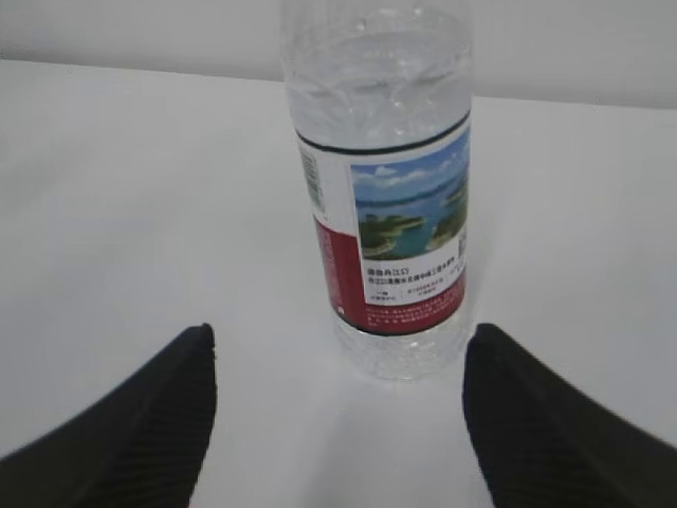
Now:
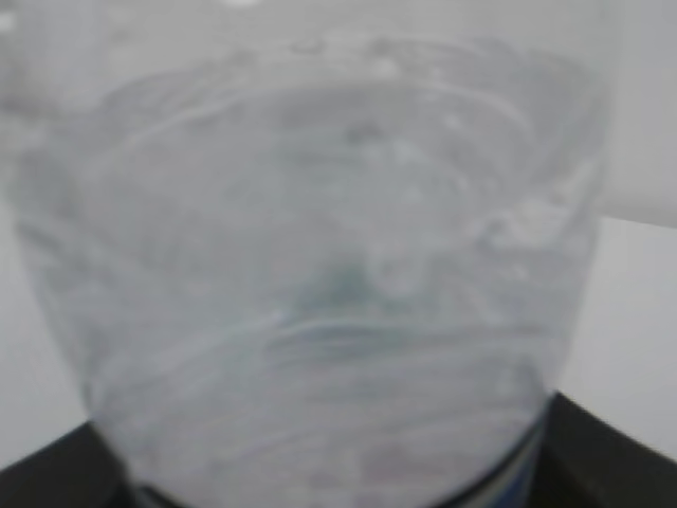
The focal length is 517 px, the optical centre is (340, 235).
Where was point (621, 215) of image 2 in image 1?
[557, 101]
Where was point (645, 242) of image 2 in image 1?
[571, 116]
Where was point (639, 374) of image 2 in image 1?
[562, 186]
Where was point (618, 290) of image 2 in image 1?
[552, 145]
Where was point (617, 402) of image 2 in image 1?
[548, 201]
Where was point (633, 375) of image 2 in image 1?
[558, 187]
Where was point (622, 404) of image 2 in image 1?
[551, 202]
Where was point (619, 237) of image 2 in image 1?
[554, 114]
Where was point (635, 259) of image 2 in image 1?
[564, 126]
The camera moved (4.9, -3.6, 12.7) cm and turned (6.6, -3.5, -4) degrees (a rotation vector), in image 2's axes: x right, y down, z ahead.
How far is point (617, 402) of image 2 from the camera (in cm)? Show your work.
In image 1: (548, 201)
Lens distortion: small
Corrected for the turn = (548, 201) rotated by (-6.6, 3.5, 4) degrees = (586, 277)
Disparity in y = 277 - 402 = -125 px
Pixels from centre = 277 - 235 = 42 px
Depth = (focal length * move down - pixels from centre * move ahead) / disparity = (517 * (-3.6) - 42 * 12.7) / (-125) = (-1861.2 - 533.4) / (-125) = -2394.6 / (-125) = 19.2 cm
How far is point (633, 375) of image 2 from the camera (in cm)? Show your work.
In image 1: (558, 187)
Lens distortion: small
Corrected for the turn = (558, 187) rotated by (-6.6, 3.5, 4) degrees = (596, 263)
Disparity in y = 263 - 375 = -112 px
Pixels from centre = 263 - 235 = 28 px
Depth = (focal length * move down - pixels from centre * move ahead) / disparity = (517 * (-3.6) - 28 * 12.7) / (-112) = (-1861.2 - 355.6) / (-112) = -2216.8 / (-112) = 19.8 cm
